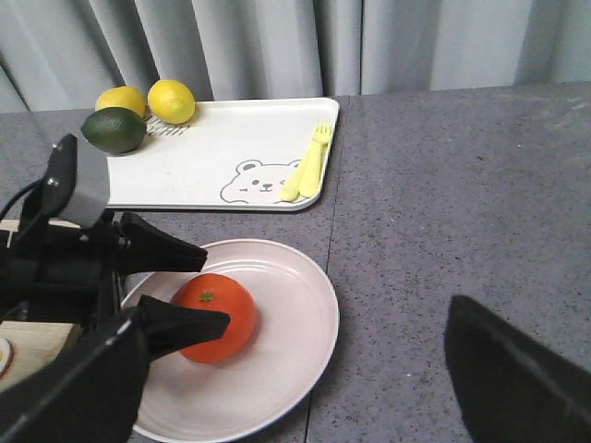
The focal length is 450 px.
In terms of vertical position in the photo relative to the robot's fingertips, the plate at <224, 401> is further down.
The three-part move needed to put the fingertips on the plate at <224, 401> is 0.056 metres to the left, 0.189 metres down and 0.180 metres forward.
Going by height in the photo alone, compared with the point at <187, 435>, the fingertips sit higher.
